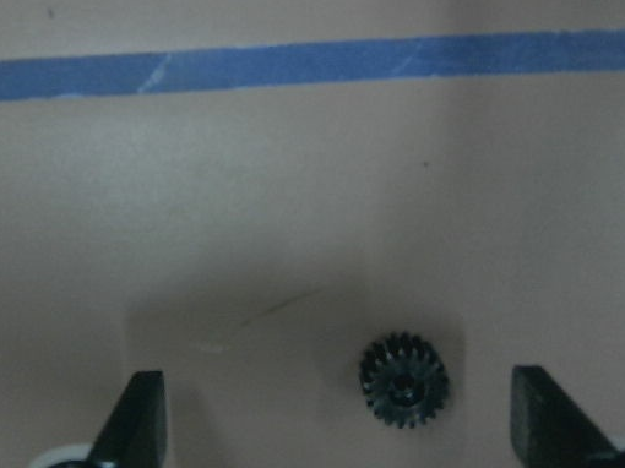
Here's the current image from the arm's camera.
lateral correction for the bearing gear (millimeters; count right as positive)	17
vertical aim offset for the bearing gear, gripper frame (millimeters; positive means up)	6
